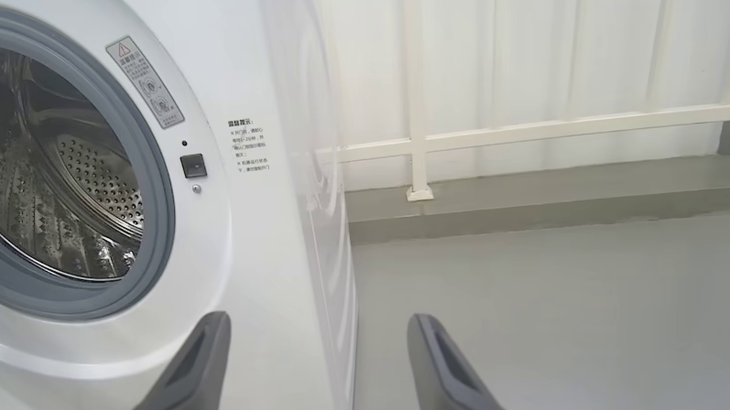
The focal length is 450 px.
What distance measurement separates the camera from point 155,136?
39.7cm

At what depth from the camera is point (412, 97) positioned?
1.142 meters

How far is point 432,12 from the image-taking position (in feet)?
3.822

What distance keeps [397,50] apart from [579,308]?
70.0 centimetres

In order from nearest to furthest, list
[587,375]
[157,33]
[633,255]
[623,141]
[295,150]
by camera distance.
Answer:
[157,33] < [295,150] < [587,375] < [633,255] < [623,141]

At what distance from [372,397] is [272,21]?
0.569 m

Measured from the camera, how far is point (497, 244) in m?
1.160

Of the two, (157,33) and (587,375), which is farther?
(587,375)

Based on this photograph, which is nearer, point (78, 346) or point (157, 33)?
point (157, 33)

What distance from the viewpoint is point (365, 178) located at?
1304 millimetres

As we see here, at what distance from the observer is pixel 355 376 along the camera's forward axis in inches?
29.31

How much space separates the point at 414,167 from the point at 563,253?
0.405 metres

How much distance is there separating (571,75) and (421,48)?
0.397m

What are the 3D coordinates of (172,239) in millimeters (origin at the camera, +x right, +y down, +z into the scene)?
(-195, 34, 441)

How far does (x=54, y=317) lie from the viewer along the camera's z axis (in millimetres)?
480

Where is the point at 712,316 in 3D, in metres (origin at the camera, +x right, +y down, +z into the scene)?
(0.597, 0.194, 0.836)

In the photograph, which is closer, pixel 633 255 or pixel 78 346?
pixel 78 346

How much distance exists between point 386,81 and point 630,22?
0.576 meters

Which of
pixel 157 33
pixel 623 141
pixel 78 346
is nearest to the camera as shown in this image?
pixel 157 33

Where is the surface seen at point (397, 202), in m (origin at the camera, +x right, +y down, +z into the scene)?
(0.086, -0.004, 1.244)

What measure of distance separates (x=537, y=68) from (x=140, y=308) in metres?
1.101

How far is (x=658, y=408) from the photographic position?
0.655 meters

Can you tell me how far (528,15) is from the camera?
3.846ft
